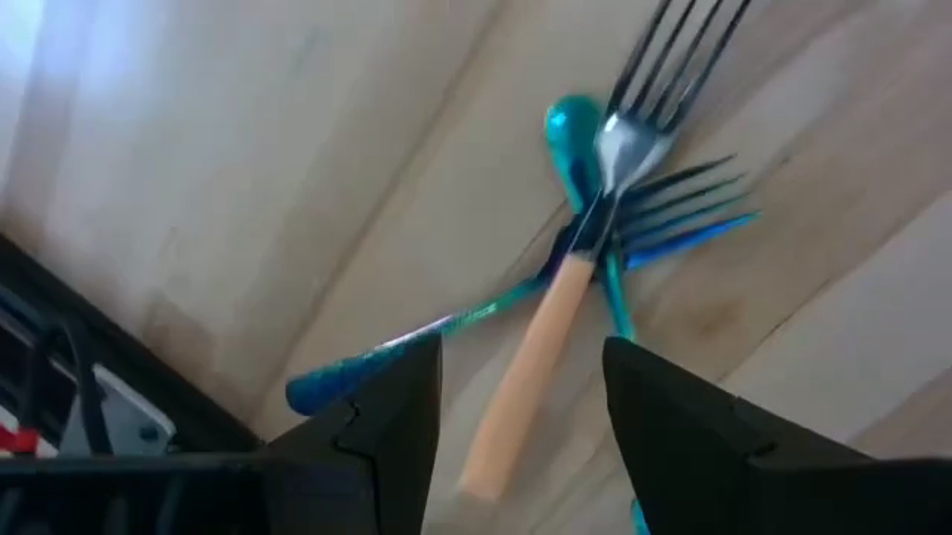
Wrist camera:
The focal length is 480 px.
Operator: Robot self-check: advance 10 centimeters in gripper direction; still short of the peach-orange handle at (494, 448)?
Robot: No.
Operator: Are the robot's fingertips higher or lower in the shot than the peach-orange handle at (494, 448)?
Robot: Higher.
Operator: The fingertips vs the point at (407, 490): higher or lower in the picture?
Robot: Higher.
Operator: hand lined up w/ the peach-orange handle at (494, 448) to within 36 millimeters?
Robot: No.
